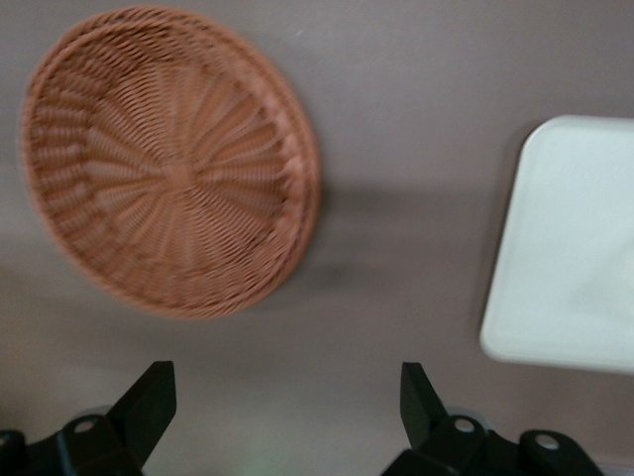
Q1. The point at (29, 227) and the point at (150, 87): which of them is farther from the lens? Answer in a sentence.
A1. When the point at (29, 227) and the point at (150, 87) are compared by camera distance, the farther is the point at (29, 227).

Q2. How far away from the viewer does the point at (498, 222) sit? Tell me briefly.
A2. The point at (498, 222) sits 40.4 centimeters from the camera.

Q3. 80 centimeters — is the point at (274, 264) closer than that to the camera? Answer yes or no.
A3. yes

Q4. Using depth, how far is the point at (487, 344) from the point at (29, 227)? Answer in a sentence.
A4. The actual distance between the point at (487, 344) and the point at (29, 227) is close to 55.8 centimeters.

